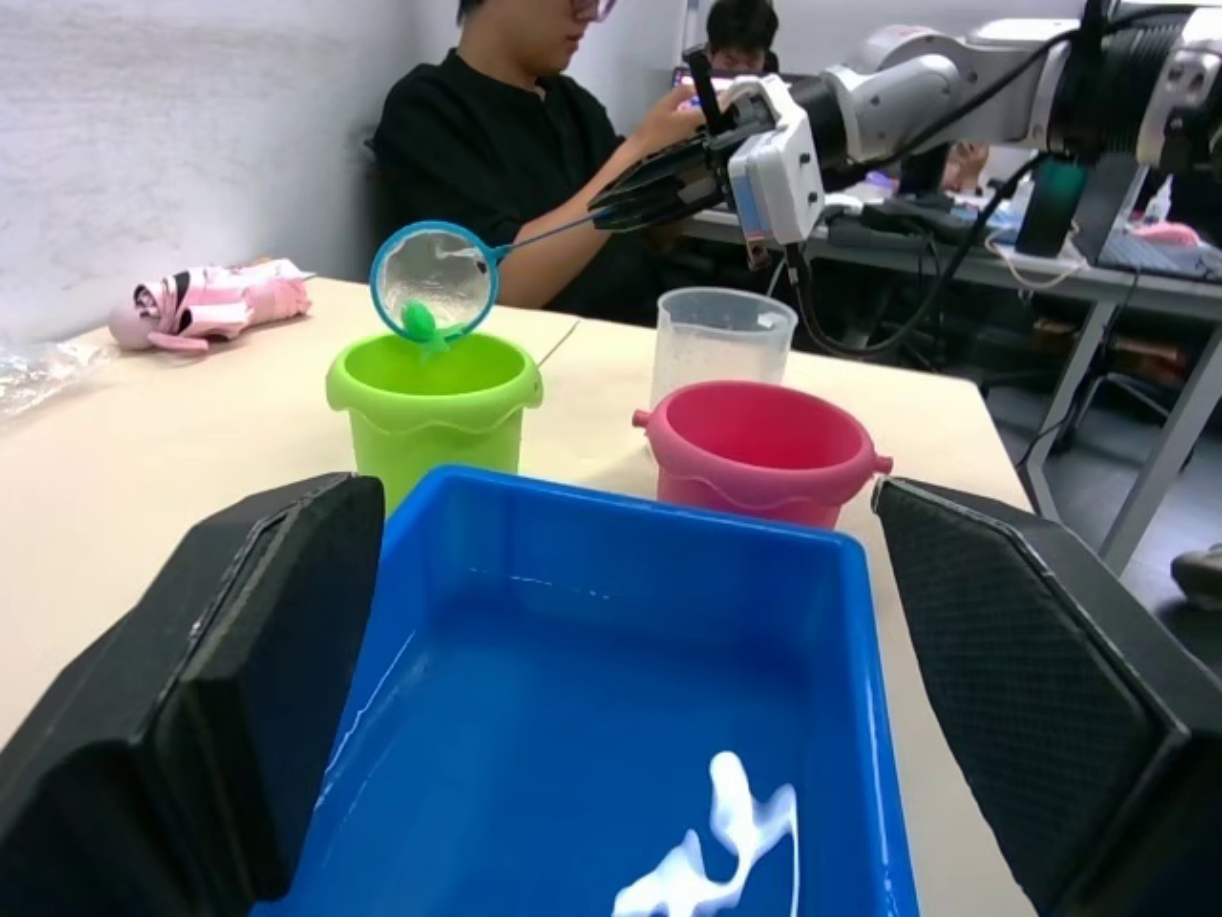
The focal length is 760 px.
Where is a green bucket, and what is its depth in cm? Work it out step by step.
Position in the image: (447, 409)
Edges: (351, 434), (540, 372)
Size in pixels = sqrt((540 - 351)**2 + (434 - 372)**2) = 199 px
Real size ~ 10.3 cm
Depth = focal length * real size / size in pixels = 760 * 10.3 / 199 = 39.3 cm
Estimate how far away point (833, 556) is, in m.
0.317
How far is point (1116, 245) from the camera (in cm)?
119.1
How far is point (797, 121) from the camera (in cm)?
36.6
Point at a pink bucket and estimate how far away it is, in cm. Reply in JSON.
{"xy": [791, 449], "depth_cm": 42.1}
